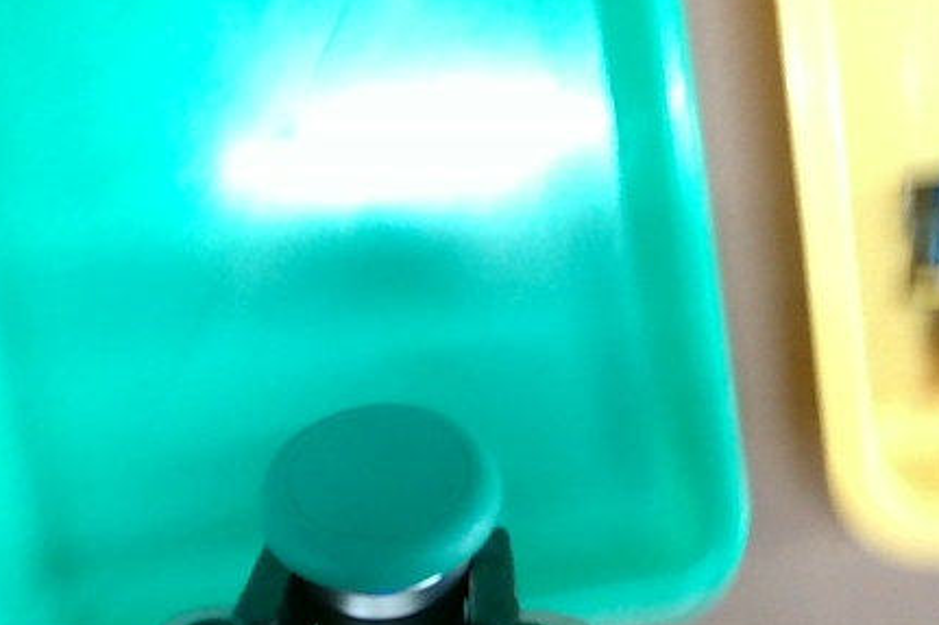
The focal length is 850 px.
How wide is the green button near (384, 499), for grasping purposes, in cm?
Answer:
around 3.8 cm
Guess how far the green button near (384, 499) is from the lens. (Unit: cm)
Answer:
around 13.5 cm
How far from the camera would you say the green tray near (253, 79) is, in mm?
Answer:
around 272 mm
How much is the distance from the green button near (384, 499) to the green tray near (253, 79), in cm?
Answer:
around 17.7 cm
